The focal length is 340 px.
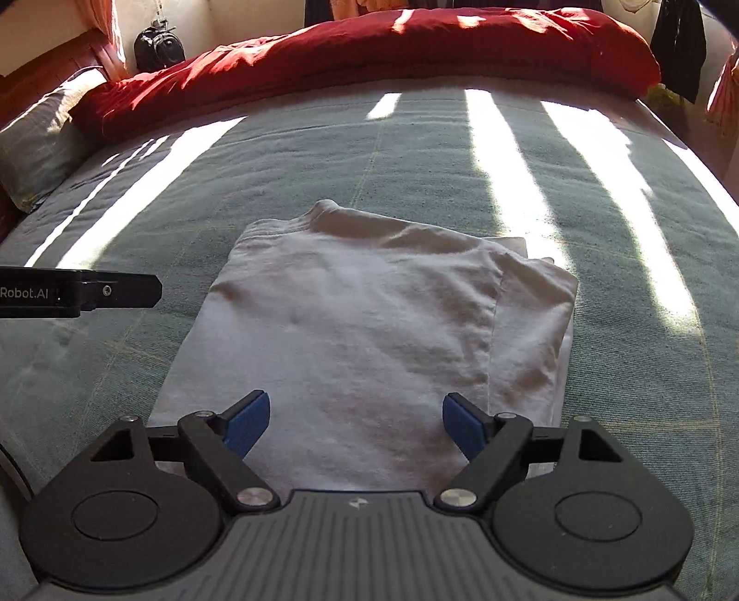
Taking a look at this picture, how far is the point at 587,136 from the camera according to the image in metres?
0.353

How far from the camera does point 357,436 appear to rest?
14.9 centimetres

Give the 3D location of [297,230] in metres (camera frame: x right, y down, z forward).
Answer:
(-0.047, -0.065, 0.264)

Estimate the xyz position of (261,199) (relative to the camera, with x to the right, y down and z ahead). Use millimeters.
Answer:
(-101, -120, 338)

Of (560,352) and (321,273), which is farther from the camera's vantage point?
(321,273)

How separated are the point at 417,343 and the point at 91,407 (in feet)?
0.833

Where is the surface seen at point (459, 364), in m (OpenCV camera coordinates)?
(0.049, 0.025, 0.161)

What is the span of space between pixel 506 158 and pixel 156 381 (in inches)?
15.30

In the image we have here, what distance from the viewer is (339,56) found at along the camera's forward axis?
22.29 inches

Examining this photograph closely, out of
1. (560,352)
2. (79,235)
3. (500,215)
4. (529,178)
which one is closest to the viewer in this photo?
(560,352)

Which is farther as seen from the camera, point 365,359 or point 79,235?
point 79,235

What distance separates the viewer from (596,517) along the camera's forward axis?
0.042 meters

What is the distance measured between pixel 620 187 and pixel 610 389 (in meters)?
0.257

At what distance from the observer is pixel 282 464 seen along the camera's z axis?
145 millimetres

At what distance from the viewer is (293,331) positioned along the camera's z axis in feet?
0.625

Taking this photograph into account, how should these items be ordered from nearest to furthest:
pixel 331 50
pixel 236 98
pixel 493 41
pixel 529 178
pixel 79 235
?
pixel 529 178 → pixel 79 235 → pixel 493 41 → pixel 331 50 → pixel 236 98

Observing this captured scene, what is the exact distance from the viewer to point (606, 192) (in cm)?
27.2

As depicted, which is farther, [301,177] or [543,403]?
[301,177]

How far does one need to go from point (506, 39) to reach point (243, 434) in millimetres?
761

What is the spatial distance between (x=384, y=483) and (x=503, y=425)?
68 mm

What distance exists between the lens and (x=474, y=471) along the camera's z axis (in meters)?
0.065

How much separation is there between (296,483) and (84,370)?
0.776 feet

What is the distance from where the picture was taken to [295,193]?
330 mm
